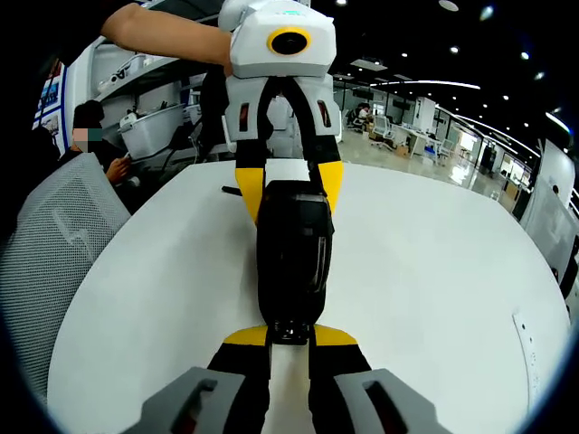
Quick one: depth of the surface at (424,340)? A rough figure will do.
Roughly 11 centimeters.
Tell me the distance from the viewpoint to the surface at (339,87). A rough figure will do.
Its depth is about 422 centimeters.
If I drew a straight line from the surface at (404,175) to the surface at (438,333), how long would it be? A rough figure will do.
Just about 43 centimeters.
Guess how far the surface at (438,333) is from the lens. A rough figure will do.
It's about 11 centimeters away.
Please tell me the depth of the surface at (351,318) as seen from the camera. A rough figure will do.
About 14 centimeters from the camera.
